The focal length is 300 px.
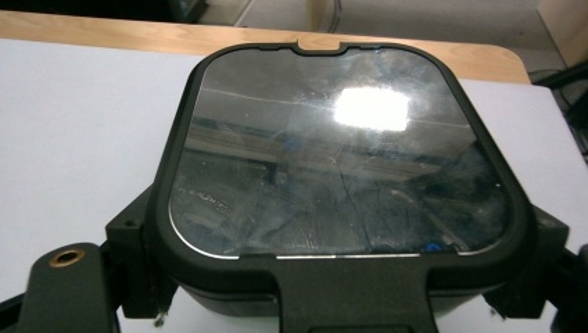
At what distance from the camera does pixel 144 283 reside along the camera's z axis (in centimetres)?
7.5

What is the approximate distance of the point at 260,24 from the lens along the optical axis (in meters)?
1.602

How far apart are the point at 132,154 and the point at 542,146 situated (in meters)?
0.272

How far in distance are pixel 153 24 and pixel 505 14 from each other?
6.277 ft

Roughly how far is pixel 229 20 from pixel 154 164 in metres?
1.641

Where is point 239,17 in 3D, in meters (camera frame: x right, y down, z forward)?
(-0.296, -0.812, 1.639)

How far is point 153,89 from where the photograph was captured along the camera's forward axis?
247 mm

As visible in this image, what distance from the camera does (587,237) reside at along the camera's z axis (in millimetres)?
156

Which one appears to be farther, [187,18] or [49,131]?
[187,18]

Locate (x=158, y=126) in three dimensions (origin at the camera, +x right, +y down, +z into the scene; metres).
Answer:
(-0.099, -0.029, 0.220)

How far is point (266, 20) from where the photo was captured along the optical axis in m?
1.625

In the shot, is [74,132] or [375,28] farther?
[375,28]

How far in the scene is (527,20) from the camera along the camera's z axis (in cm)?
156.2

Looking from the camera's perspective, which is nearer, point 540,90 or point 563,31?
point 540,90

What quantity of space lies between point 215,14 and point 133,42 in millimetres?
1527

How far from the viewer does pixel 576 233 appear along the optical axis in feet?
0.518

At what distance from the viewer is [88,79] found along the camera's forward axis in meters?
0.259
